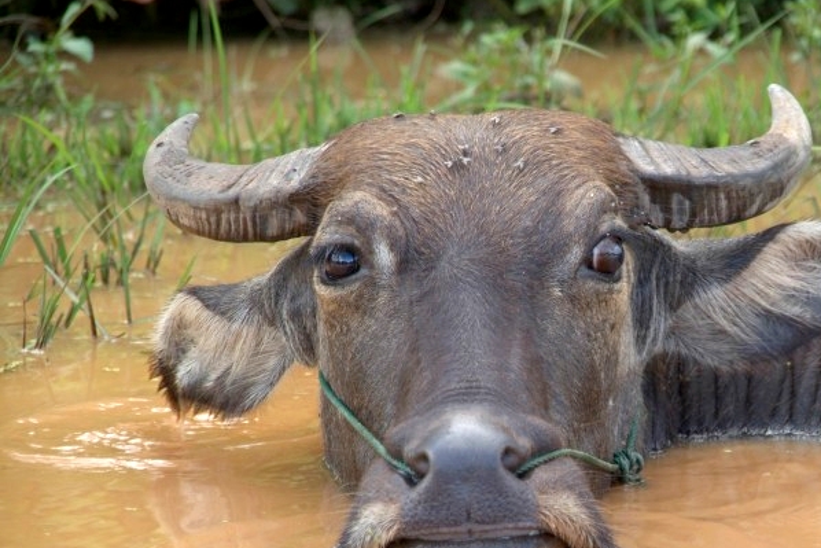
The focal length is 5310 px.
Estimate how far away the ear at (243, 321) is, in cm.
447.0
